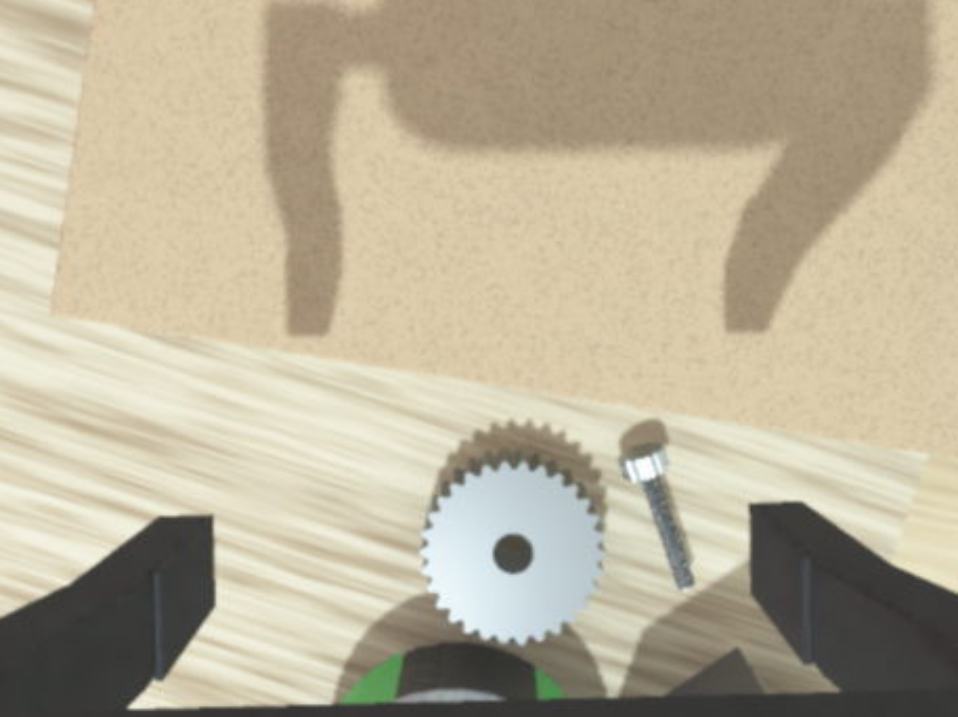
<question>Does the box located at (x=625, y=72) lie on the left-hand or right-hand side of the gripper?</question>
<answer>right</answer>
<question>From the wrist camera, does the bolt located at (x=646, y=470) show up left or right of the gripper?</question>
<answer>right</answer>
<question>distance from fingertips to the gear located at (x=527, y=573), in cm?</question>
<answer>10.7 cm</answer>
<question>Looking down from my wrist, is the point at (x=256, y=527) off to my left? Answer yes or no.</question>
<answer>yes</answer>
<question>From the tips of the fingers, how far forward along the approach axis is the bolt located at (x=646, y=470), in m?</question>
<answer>0.098 m</answer>
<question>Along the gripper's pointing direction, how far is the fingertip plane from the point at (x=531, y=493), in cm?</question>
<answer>9.7 cm</answer>
